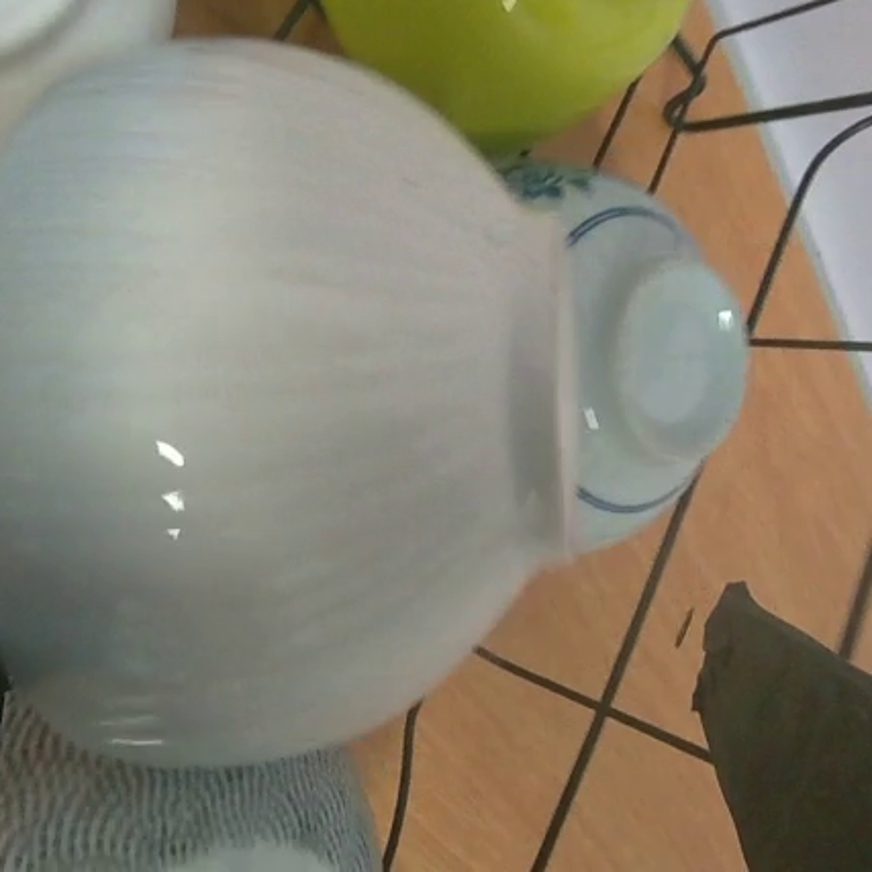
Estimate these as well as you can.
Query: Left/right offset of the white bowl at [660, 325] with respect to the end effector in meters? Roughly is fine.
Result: 0.07 metres to the right.
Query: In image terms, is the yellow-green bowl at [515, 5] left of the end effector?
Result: No.
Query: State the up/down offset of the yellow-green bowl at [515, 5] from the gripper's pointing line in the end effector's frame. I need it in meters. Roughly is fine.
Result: 0.07 metres up.
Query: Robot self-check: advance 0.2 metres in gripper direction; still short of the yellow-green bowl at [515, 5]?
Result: No.
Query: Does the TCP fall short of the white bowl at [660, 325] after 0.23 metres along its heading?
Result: No.
